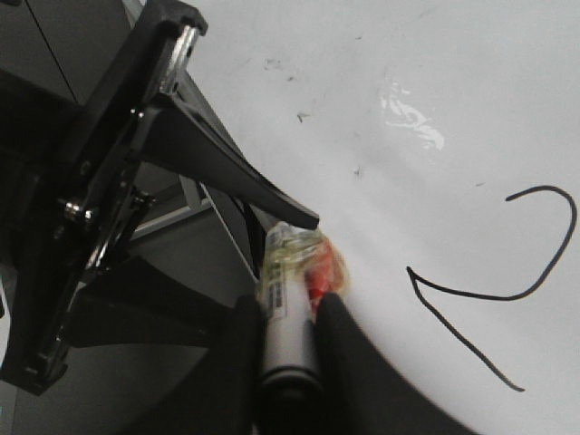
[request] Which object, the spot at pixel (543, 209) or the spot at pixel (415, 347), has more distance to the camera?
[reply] the spot at pixel (415, 347)
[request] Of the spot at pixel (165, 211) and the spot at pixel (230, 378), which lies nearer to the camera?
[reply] the spot at pixel (230, 378)
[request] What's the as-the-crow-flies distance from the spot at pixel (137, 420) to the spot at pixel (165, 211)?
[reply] about 1333 millimetres
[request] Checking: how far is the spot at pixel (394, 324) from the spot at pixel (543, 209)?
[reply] about 107 millimetres
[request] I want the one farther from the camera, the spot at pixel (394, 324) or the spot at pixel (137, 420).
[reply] the spot at pixel (394, 324)
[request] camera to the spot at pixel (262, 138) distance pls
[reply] about 366 millimetres
